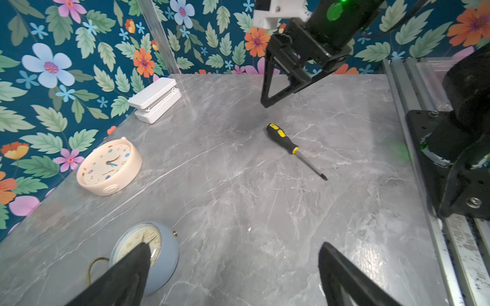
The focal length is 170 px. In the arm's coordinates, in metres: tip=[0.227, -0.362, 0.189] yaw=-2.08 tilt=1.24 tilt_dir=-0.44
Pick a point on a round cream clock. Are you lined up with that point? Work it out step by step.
Round cream clock: at (109, 168)
Where the gripper would land if lowered vertically: (261, 295)
Gap right in the picture ≈ -0.299 m
Gap up in the picture ≈ 0.212 m
Picture right, in the arm's axes = (cos(yaw), sin(yaw)) = (cos(-2.08), sin(-2.08)) = (-0.487, -0.873)
Picture up, in the arm's axes = (-sin(yaw), cos(yaw)) = (0.873, -0.487)
Move = gap right * picture right + gap up * picture up = -0.299 * (-0.487, -0.873) + 0.212 * (0.873, -0.487) = (0.331, 0.158) m
Target = tip + move = (0.227, -0.362) + (0.331, 0.158) = (0.558, -0.204) m
Distance to move = sqrt(0.331^2 + 0.158^2) = 0.367 m
Lined up (within 0.02 m)? 0.367 >= 0.02, so no
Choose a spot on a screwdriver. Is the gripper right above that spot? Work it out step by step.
Screwdriver: at (276, 133)
Where the gripper would land if lowered vertically: (261, 295)
Gap right in the picture ≈ 0.063 m
Gap up in the picture ≈ 0.245 m
Picture right, in the arm's axes = (cos(yaw), sin(yaw)) = (cos(-2.08), sin(-2.08)) = (-0.487, -0.873)
Picture up, in the arm's axes = (-sin(yaw), cos(yaw)) = (0.873, -0.487)
Move = gap right * picture right + gap up * picture up = 0.063 * (-0.487, -0.873) + 0.245 * (0.873, -0.487) = (0.183, -0.174) m
Target = tip + move = (0.227, -0.362) + (0.183, -0.174) = (0.410, -0.536) m
Distance to move = sqrt(0.183^2 + (-0.174)^2) = 0.253 m
Lined up (within 0.02 m)? 0.253 >= 0.02, so no
